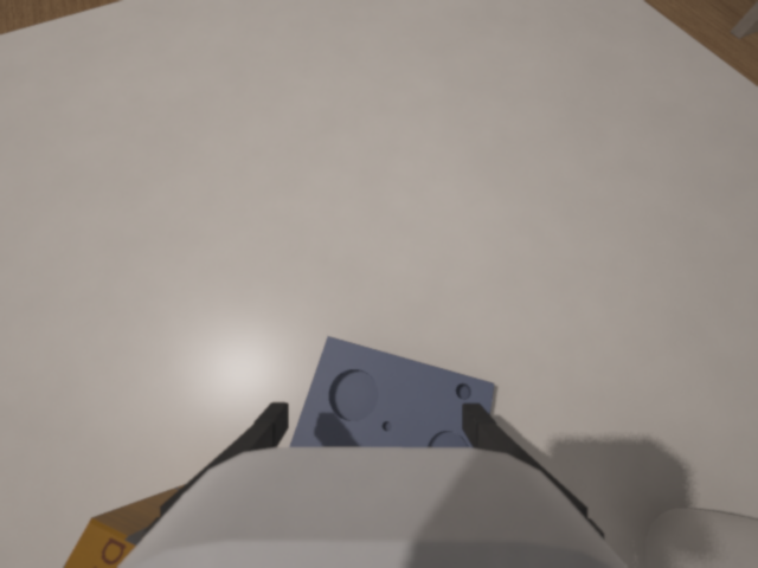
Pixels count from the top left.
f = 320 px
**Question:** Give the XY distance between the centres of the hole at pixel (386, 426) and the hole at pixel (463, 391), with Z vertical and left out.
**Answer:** 50mm.

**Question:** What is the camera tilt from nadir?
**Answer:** 22 deg.

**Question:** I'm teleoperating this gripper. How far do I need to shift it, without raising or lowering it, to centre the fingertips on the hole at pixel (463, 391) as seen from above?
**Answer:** 54mm.

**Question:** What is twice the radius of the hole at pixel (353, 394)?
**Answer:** 30mm.

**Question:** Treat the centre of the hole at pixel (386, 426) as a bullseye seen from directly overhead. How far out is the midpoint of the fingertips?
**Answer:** 8mm.

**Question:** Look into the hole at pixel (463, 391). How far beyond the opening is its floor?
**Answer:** 8mm.

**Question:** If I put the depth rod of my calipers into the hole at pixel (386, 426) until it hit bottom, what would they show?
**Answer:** 5mm.

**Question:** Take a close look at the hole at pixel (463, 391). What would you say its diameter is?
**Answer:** 10mm.

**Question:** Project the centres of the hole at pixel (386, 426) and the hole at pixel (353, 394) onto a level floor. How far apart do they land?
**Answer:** 27mm.

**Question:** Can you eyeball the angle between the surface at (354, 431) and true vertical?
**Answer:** 90 deg.

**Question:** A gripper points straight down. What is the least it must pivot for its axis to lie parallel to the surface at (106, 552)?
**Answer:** 90 deg.

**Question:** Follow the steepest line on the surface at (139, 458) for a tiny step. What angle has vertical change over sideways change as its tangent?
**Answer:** 0 deg.

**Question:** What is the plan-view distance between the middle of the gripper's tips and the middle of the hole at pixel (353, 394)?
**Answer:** 19mm.

